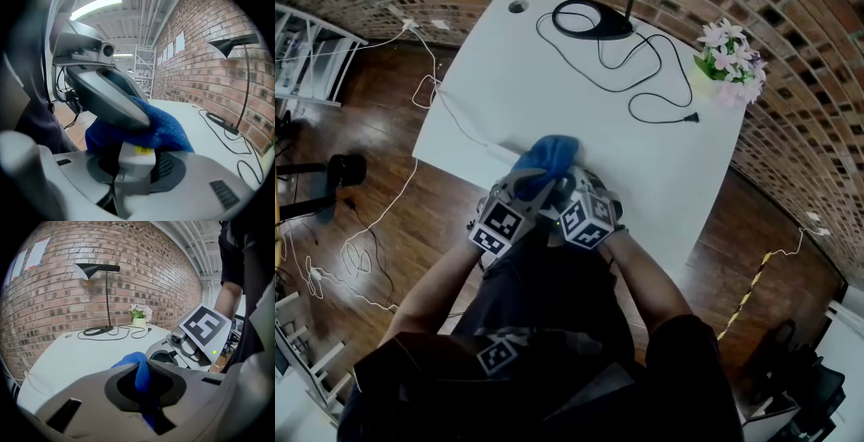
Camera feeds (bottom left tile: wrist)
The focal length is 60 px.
Operator: Depth estimate for point column 106, row 304, please.
[a] 69.3 inches [b] 35.3 inches [c] 17.9 inches
Robot: [c] 17.9 inches
Operator: How far back from the lens is point column 169, row 281?
[a] 29.8 inches [b] 48.1 inches
Robot: [a] 29.8 inches
Operator: From where this photo was taken, how far away is point column 88, row 336?
[a] 24.3 inches [b] 6.5 inches [c] 12.5 inches [d] 46.9 inches
Robot: [c] 12.5 inches
Operator: Report the depth value at point column 86, row 306.
[a] 7.7 inches [b] 4.0 inches [c] 14.8 inches [d] 2.1 inches
Robot: [c] 14.8 inches
Operator: Depth to point column 95, row 293, please.
[a] 15.0 inches [b] 3.9 inches [c] 7.6 inches [d] 29.5 inches
Robot: [a] 15.0 inches
